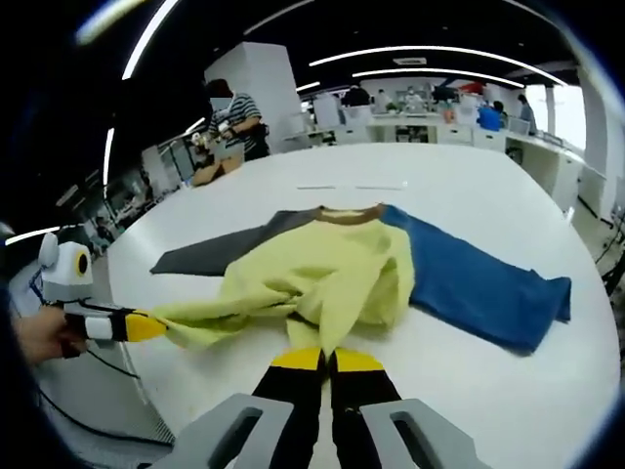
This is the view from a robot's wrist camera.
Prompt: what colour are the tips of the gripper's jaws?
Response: the tips of the jaws are yellow.

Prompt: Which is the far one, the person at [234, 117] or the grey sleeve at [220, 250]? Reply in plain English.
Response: The person is the farther one.

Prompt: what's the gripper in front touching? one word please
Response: shirt

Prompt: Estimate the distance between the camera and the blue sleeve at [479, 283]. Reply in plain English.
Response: The camera is 0.194 m from the blue sleeve at [479, 283].

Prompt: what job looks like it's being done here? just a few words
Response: folding a shirt

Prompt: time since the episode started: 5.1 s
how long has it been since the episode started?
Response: it's been 5.1 s since the episode started.

